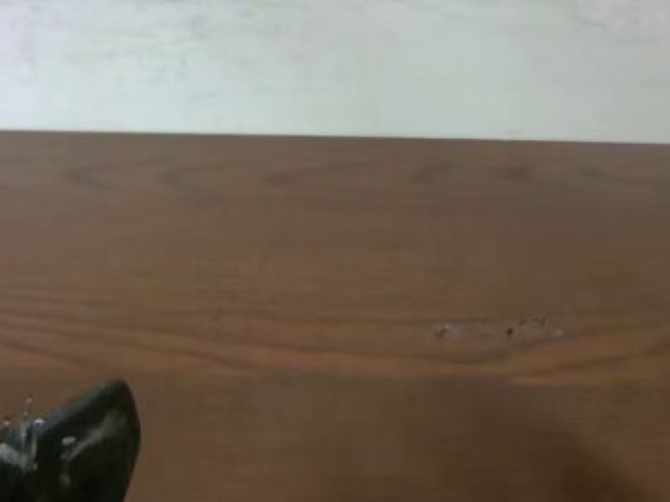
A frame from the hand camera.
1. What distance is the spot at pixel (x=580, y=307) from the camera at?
Around 360 mm
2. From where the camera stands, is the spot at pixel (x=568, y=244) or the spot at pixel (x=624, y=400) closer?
The spot at pixel (x=624, y=400)
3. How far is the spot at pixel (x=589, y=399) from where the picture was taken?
Around 297 mm
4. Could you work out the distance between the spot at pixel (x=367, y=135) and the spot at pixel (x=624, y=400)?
Around 398 mm
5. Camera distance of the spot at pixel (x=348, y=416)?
Around 304 mm
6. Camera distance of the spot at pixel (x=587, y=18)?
Around 511 mm
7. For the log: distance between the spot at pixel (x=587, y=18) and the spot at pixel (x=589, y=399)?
Around 390 mm
